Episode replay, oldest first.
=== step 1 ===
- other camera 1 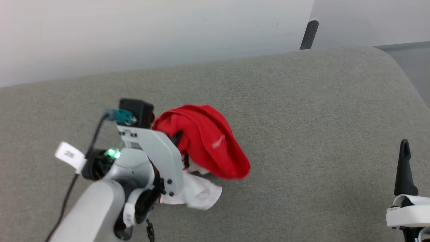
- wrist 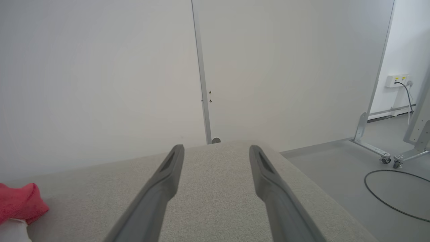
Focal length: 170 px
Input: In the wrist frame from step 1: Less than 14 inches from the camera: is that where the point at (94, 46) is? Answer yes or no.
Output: No
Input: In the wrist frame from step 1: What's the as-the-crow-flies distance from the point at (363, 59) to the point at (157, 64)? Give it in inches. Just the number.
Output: 38.4
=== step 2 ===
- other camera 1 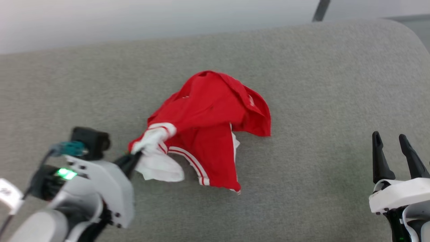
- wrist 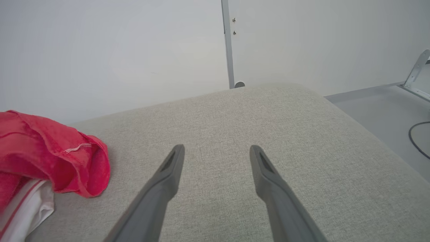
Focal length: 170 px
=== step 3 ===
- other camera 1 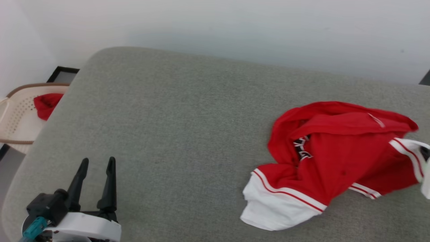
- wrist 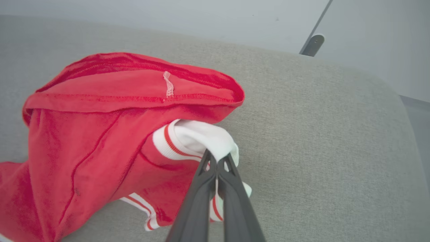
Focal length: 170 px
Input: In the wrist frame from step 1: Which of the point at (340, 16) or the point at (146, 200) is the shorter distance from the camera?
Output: point at (146, 200)
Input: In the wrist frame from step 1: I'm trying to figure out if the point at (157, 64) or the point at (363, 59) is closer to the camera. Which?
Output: point at (157, 64)
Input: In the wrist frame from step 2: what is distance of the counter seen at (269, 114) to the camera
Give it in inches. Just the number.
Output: 12.6
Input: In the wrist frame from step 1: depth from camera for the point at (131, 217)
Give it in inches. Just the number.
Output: 2.5
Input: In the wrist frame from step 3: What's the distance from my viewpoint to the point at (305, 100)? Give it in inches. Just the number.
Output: 10.6
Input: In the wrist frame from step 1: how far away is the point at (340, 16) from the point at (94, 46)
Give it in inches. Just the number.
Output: 37.6
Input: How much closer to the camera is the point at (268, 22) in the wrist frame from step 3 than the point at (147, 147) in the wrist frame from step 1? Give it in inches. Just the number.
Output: 8.7
